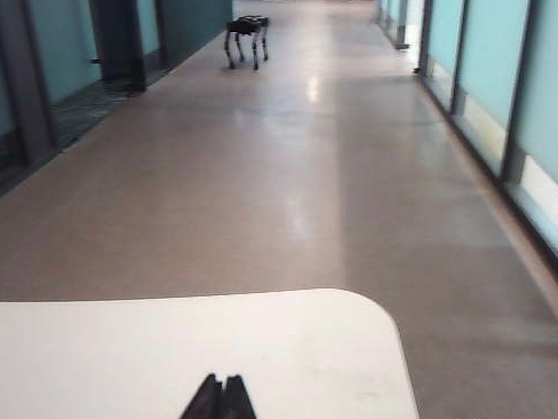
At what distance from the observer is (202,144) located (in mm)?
2766

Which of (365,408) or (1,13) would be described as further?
(1,13)

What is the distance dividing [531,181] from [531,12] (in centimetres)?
62.0

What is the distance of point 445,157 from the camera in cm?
254.8

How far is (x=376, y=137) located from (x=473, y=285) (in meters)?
1.336

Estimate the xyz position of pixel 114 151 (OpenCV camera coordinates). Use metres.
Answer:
(-0.851, -0.300, 2.687)

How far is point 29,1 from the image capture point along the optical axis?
2292mm

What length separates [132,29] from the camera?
3.356 meters

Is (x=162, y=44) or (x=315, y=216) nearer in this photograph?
(x=315, y=216)

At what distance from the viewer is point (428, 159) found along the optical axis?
2.527 metres

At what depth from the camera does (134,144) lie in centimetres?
278.6

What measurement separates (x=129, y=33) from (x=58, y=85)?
0.892m

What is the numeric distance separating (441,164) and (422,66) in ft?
4.958

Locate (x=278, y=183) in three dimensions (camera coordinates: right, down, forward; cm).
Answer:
(-0.3, -11.5, 232.1)

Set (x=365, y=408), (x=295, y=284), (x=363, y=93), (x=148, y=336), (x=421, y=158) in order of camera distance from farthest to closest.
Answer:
(x=363, y=93), (x=421, y=158), (x=295, y=284), (x=148, y=336), (x=365, y=408)

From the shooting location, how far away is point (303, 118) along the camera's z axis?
10.228 ft

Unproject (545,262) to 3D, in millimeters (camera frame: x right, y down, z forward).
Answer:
(870, 173, 1715)

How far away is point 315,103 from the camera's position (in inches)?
132.52

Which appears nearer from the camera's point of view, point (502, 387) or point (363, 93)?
point (502, 387)

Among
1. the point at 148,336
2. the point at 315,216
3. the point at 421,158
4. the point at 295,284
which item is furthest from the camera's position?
the point at 421,158

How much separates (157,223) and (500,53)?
1586mm

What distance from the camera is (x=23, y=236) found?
1.942 m

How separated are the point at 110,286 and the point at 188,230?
1.313 feet
